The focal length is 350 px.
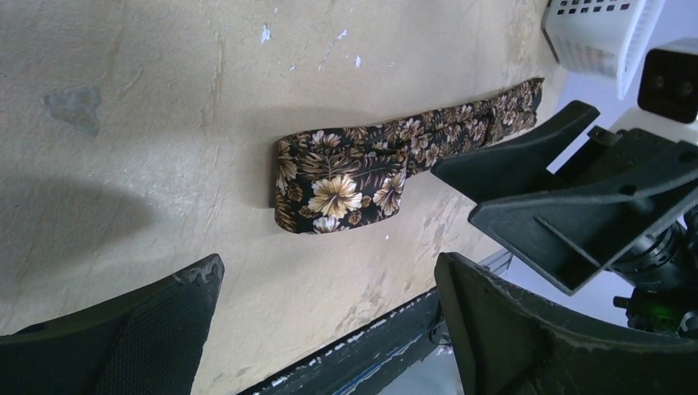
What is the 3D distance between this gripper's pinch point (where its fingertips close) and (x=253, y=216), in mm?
71

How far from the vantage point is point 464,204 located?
0.465m

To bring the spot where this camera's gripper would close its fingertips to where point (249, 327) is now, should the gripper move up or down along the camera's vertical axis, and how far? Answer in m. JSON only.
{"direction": "down", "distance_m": 0.056}

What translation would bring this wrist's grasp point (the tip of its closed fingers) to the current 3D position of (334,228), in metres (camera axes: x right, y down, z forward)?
(-0.003, -0.010, 0.041)

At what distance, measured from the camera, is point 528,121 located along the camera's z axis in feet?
1.658

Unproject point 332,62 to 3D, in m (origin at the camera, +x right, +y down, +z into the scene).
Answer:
(-0.013, -0.080, 0.204)

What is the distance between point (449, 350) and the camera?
62.7 centimetres

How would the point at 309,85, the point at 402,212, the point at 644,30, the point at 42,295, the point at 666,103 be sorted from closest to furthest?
the point at 42,295 < the point at 309,85 < the point at 666,103 < the point at 402,212 < the point at 644,30

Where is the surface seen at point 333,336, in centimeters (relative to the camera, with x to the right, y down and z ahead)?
(-1.8, 12.1, 31.4)

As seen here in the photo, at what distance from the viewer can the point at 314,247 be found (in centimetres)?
25.0

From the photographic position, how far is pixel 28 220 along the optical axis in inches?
4.76

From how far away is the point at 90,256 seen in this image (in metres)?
0.140

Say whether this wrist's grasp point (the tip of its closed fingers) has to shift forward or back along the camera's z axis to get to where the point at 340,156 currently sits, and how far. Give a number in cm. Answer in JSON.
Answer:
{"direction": "forward", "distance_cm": 3.6}

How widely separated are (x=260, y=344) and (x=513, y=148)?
0.218 meters

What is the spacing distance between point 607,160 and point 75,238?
11.26 inches

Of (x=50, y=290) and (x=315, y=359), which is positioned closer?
(x=50, y=290)

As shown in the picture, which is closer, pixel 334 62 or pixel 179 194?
pixel 179 194

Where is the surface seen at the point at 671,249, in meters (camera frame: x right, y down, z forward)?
(0.215, 0.033, 0.237)

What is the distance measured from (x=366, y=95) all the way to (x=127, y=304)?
18.9 cm

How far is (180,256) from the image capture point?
0.171 m

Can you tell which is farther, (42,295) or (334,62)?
(334,62)

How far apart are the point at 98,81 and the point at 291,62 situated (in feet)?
0.289

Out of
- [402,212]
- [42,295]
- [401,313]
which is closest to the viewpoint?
[42,295]

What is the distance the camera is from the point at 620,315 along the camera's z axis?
68.7cm

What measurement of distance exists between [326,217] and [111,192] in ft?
0.309

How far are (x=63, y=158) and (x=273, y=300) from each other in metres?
0.147

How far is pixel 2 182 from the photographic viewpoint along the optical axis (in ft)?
0.370
